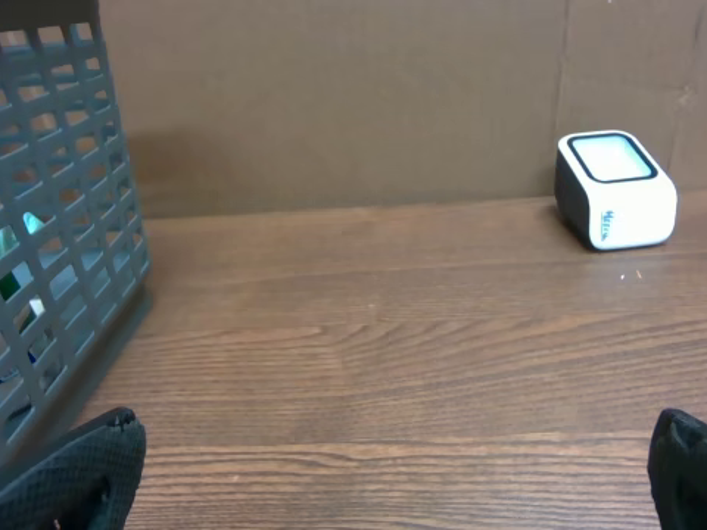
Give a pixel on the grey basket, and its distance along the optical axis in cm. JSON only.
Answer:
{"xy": [19, 252], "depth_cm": 28.5}

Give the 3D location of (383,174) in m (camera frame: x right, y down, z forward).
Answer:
(0.040, -0.118, 0.626)

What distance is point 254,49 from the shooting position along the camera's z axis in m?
0.57

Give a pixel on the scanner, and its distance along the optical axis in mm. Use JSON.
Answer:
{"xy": [617, 187], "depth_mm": 449}

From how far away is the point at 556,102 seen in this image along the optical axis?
0.55m

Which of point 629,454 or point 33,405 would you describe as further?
point 33,405

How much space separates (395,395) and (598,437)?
133mm

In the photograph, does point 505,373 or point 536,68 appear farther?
point 536,68

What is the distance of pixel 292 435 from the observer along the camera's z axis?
31.6 cm

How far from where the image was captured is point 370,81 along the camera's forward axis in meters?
0.57

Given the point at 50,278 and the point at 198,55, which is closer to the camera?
the point at 50,278

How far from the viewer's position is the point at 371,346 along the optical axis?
0.38 metres

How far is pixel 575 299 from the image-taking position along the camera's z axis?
405 millimetres

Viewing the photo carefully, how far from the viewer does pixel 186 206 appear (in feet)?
2.26

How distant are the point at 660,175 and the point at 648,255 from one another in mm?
81

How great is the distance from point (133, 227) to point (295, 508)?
0.28m

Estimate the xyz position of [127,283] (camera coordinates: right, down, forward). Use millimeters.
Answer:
(-190, 16, 419)

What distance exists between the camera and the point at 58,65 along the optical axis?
0.33 m

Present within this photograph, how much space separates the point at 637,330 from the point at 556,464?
153mm
